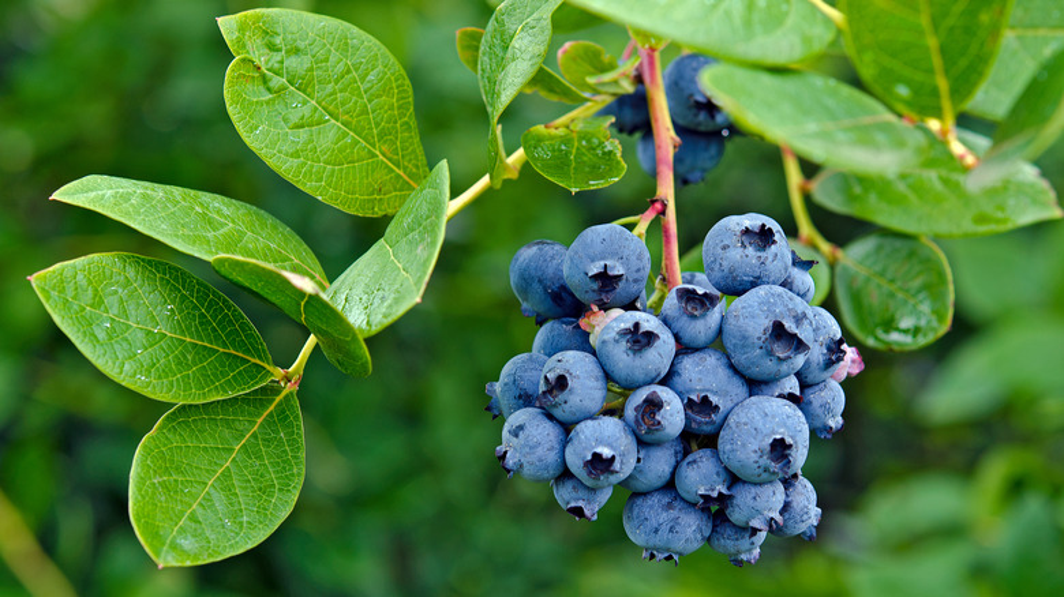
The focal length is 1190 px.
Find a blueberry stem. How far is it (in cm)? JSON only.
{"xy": [662, 160], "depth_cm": 21.5}
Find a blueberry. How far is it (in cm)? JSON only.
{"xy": [767, 333], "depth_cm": 19.5}
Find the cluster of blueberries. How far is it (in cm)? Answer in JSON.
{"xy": [675, 386], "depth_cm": 20.1}
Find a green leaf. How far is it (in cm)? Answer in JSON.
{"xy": [194, 222], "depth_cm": 20.3}
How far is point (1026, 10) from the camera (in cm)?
21.8
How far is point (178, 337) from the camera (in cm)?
21.0
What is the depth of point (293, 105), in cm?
22.1
